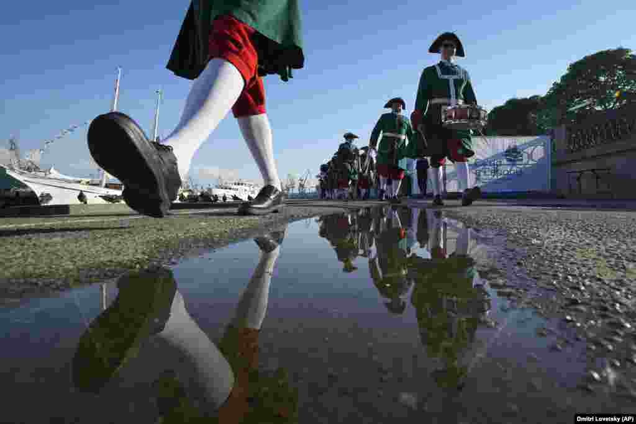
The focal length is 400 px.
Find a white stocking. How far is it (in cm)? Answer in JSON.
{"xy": [204, 109], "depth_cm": 115.9}
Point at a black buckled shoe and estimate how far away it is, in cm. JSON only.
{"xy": [135, 162], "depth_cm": 94.5}
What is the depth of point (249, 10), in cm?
126.4
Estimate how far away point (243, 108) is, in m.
1.627
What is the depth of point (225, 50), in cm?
121.0
